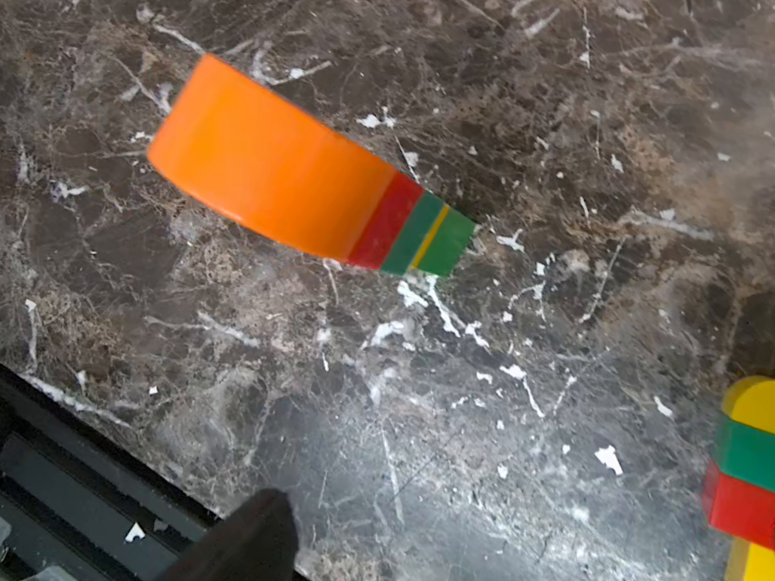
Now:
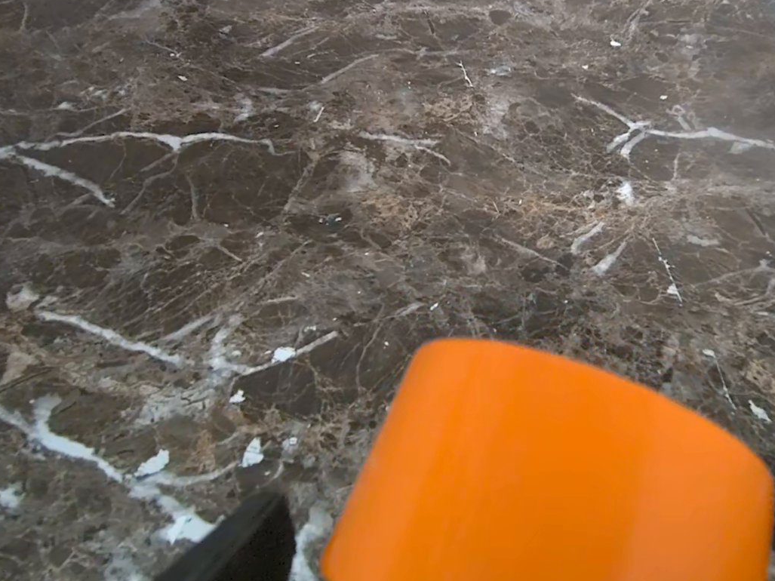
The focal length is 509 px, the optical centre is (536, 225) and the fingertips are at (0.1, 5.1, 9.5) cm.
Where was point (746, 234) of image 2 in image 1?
[672, 11]
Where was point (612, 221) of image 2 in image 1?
out of view
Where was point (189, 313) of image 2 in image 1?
[240, 36]
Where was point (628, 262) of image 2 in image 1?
[555, 28]
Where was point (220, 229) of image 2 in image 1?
out of view
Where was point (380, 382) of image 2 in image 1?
[354, 102]
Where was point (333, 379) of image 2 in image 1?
[326, 95]
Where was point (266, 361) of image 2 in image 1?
[286, 77]
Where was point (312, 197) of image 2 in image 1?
out of view
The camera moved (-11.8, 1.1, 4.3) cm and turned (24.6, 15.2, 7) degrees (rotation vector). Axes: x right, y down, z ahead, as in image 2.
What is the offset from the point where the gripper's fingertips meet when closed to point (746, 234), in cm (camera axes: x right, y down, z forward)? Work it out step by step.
Same point in image 1: (672, 11)
Lens distortion: small
Corrected for the turn = (672, 11) rotated by (-24.6, -15.2, -7) degrees = (516, 239)
Shift in x = 516 - 746 = -230 px
Pixels from centre = 516 - 536 = -20 px
Depth = (focal length * move right - pixels from centre * move ahead) / shift = (509 * (-11.8) - (-20) * 4.3) / (-230) = (-6006.2 - (-86)) / (-230) = -5920.2 / (-230) = 25.7 cm
Right of the camera = (x - centre x) * depth / focal length = (746 - 536) * 25.7 / 509 = 10.6 cm
Down from the camera = (y - centre y) * depth / focal length = (234 - 225) * 25.7 / 509 = 0.5 cm
From the fingertips = (right, down, depth) - fingertips = (10.6, 0.5, 25.7) - (0.1, 5.1, 9.5) = (10.5, -4.6, 16.2) cm
Is that point where the fingertips would close? no
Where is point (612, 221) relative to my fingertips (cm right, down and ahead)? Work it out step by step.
Same point in image 1: out of view, so can't triangulate
Estimated depth ≈ 26.5 cm
Right of the camera = (x - centre x) * depth / focal length = (612 - 536) * 26.5 / 509 = 4.0 cm
Down from the camera = (y - centre y) * depth / focal length = (221 - 225) * 26.5 / 509 = -0.2 cm
From the fingertips = (right, down, depth) - fingertips = (4.0, -0.2, 26.5) - (0.1, 5.1, 9.5) = (3.9, -5.3, 17.0) cm
Is that point where the fingertips would close? no
